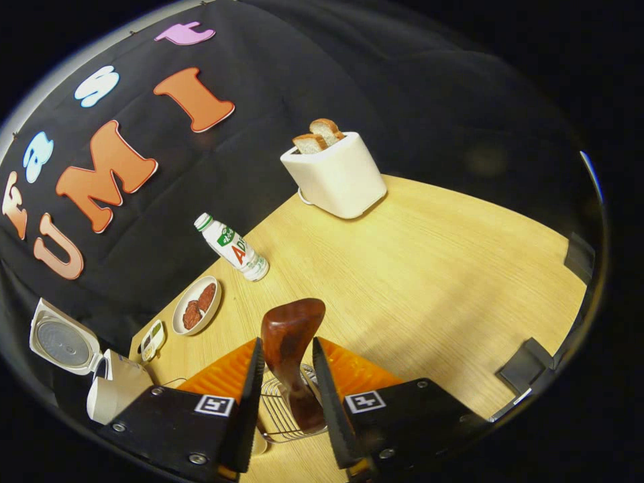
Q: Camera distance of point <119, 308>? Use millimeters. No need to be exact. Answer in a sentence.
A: The camera's distance to point <119, 308> comes out to 574 millimeters.
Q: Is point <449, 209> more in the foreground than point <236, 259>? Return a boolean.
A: True
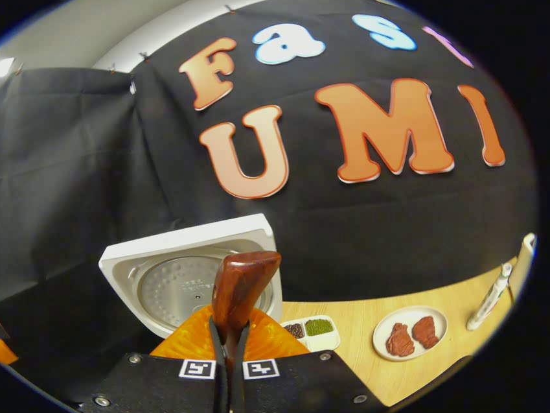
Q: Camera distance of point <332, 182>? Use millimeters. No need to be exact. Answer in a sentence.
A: The camera's distance to point <332, 182> comes out to 573 millimeters.
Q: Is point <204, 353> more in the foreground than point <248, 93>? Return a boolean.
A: True
